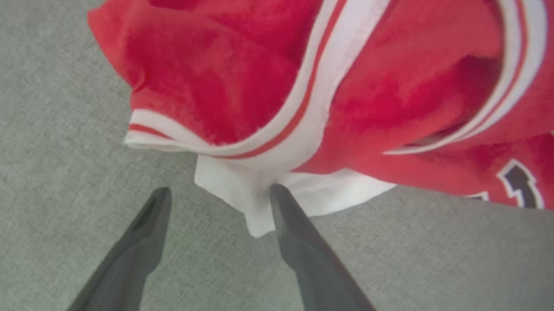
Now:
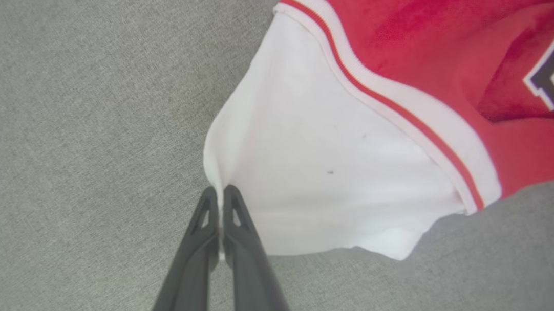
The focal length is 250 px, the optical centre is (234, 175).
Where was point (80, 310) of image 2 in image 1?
out of view
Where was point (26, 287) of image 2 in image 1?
out of view
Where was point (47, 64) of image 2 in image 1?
out of view
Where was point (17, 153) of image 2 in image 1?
out of view
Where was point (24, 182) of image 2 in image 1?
out of view
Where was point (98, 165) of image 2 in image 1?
out of view
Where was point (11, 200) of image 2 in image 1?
out of view
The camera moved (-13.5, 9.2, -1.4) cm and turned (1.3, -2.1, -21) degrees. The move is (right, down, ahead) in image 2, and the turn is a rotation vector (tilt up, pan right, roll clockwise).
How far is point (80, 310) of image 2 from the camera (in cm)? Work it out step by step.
Match in image 1: out of view, so can't triangulate
Depth ≈ 18.1 cm
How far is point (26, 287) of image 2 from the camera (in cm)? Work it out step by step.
Match in image 1: out of view, so can't triangulate
Depth ≈ 18.4 cm
